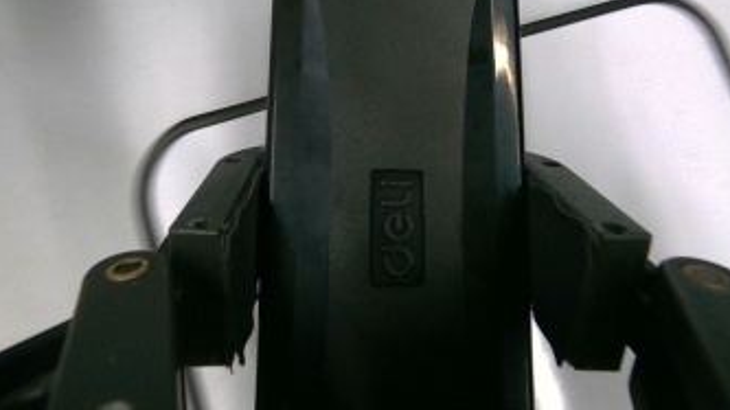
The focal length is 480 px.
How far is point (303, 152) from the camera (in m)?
0.080
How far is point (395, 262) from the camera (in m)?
0.077
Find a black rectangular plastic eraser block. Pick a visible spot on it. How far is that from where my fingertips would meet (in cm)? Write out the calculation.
Where the fingertips would meet: pixel (374, 174), depth ≈ 11.2 cm
Black rectangular plastic eraser block: pixel (393, 272), depth ≈ 7.7 cm
Forward = object depth - fingertip depth = 7.7 - 11.2 = -3.5 cm
Right of the fingertips ≈ 0.0 cm
Down from the fingertips ≈ 1.4 cm
Total distance = sqrt(forward^2 + right^2 + down^2) = sqrt((-3.5)^2 + 0.0^2 + 1.4^2) = 3.8 cm
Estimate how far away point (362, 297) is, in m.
0.077
